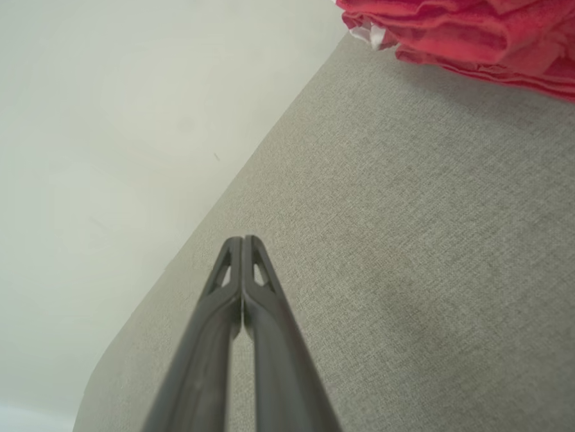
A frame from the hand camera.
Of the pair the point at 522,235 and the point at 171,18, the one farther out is the point at 171,18.
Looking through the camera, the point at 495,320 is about 141 mm away.
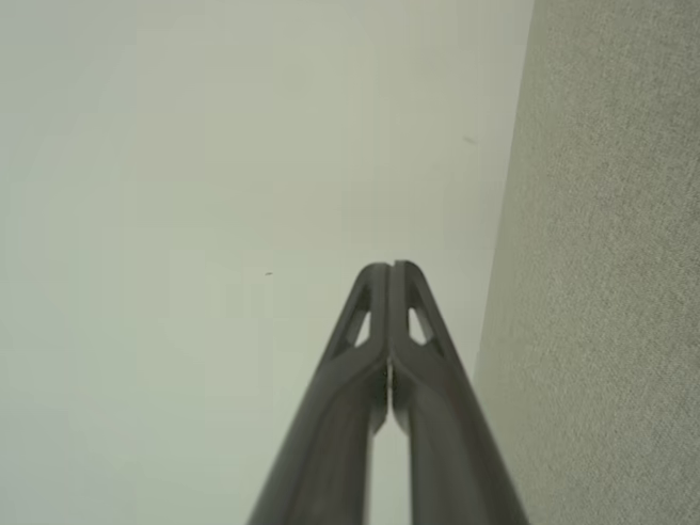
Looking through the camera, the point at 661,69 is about 204 mm away.
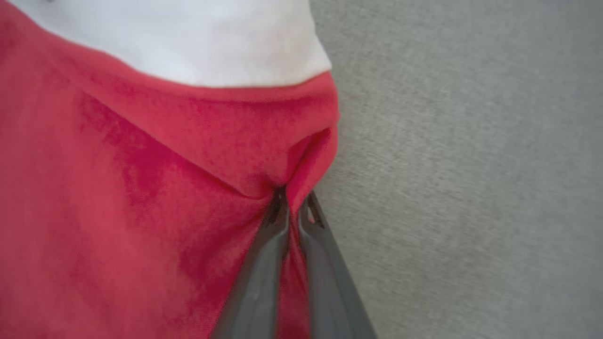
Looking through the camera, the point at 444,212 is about 111 mm away.
